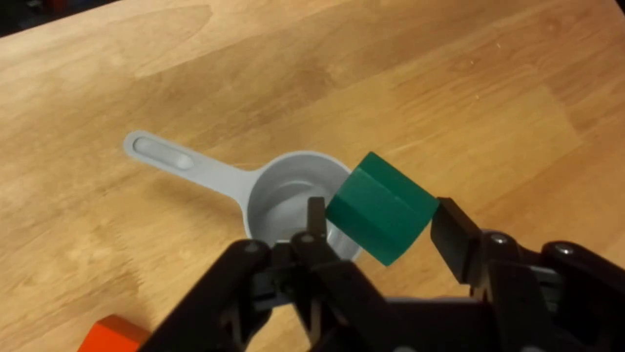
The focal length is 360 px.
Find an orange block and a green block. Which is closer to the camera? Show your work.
Orange block: pixel (112, 338), depth ≈ 23.1 cm
Green block: pixel (385, 209), depth ≈ 15.6 cm
Comparison: 15.6 < 23.1
Answer: green block
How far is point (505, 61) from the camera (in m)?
0.368
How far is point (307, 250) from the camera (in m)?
0.117
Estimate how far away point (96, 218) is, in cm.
26.9
